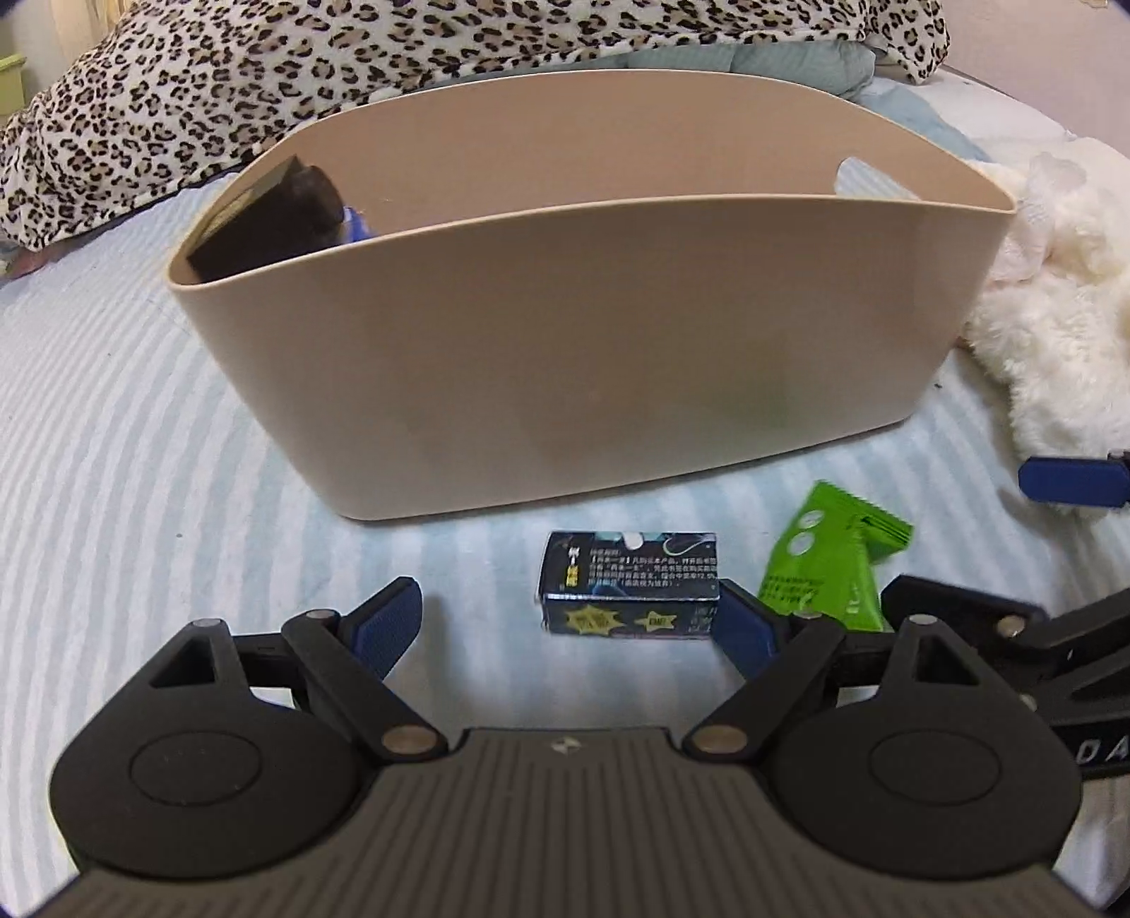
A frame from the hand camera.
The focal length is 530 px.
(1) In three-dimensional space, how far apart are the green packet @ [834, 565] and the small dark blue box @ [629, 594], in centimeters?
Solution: 6.7 cm
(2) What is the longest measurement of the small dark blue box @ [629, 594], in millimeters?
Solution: Roughly 49 mm at its longest.
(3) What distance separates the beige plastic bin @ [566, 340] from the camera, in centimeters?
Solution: 12.7 cm.
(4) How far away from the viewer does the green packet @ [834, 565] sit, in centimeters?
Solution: I'd estimate 14.6 cm.
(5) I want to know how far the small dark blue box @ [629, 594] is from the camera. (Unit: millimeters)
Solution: Maybe 136 mm.
